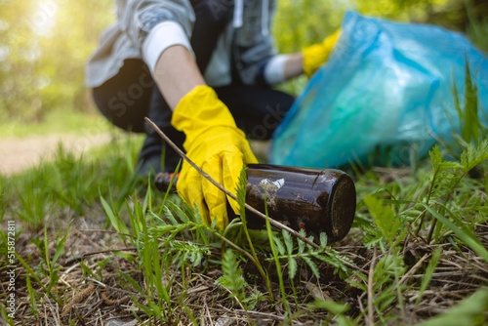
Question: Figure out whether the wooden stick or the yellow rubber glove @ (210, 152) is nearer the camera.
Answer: the wooden stick

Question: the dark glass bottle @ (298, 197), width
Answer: 0.059 meters

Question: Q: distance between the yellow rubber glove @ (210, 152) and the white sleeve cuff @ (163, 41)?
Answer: 0.200 meters

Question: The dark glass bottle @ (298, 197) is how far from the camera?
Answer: 0.376 meters

